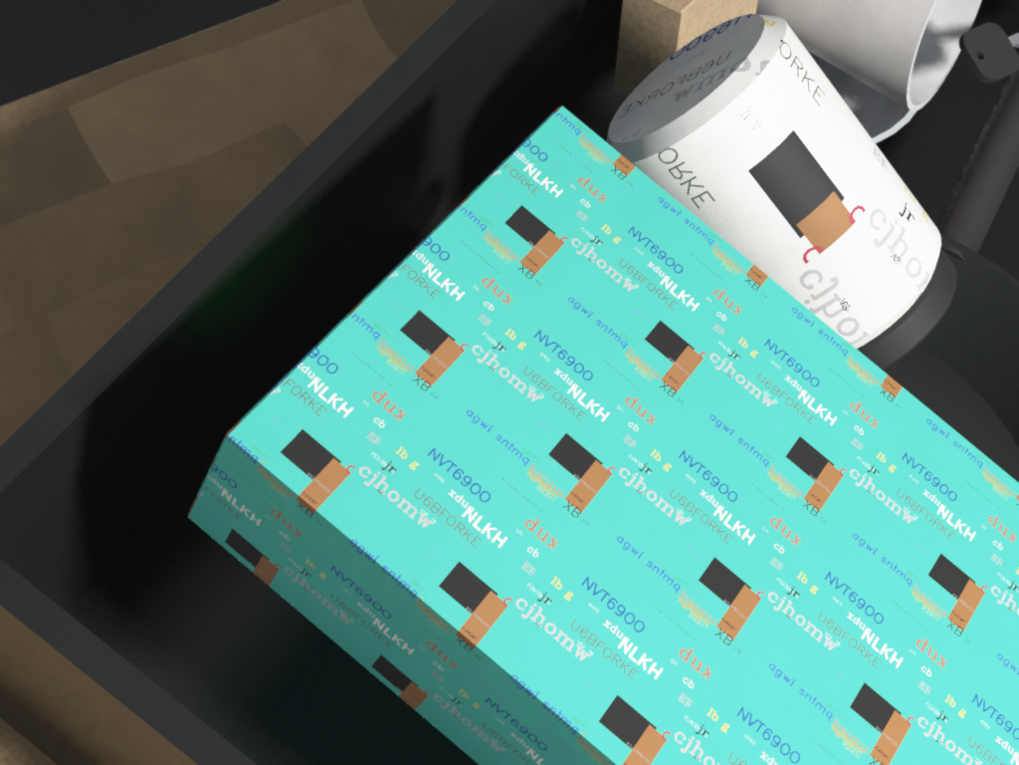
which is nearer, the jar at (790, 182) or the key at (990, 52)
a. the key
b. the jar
b

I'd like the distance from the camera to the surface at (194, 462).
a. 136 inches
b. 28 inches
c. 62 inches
b

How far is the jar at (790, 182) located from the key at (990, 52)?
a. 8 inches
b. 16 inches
a

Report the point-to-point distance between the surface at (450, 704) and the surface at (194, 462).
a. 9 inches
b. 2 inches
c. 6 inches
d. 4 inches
a

